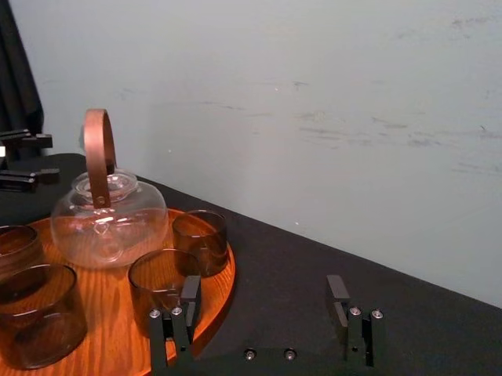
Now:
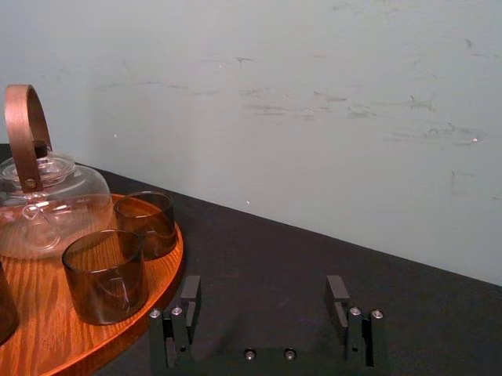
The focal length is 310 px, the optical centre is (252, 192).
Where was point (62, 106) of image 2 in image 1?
[124, 122]
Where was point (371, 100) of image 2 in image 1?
[434, 128]
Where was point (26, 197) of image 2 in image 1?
[96, 212]
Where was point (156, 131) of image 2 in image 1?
[209, 149]
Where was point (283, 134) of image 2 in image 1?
[337, 158]
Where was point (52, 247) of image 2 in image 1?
[115, 259]
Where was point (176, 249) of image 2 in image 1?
[227, 269]
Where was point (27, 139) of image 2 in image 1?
[101, 161]
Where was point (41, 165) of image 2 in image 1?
[108, 182]
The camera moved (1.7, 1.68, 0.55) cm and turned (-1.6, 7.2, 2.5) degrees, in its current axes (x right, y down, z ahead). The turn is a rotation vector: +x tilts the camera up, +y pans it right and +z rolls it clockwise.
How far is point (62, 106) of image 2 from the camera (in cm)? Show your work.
Match in image 1: (124, 122)
Lens distortion: small
Without the rotation = (124, 122) rotated by (1.6, -7.2, -2.5) degrees = (71, 115)
Shift in x = 71 - 62 = 9 px, too small to triangulate
Estimated depth ≈ 64.1 cm
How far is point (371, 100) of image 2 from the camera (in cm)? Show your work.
Match in image 1: (434, 128)
Lens distortion: small
Without the rotation = (434, 128) rotated by (1.6, -7.2, -2.5) degrees = (383, 116)
Shift in y = 116 - 100 = 16 px
Pixels from centre = 116 - 192 = -76 px
Depth = (focal length × move down - pixels from centre × move ahead) / shift = (310 × 1.68 - (-76) × 0.55) / 16 = (520.8 - (-41.8)) / 16 = 562.6 / 16 = 35.2 cm
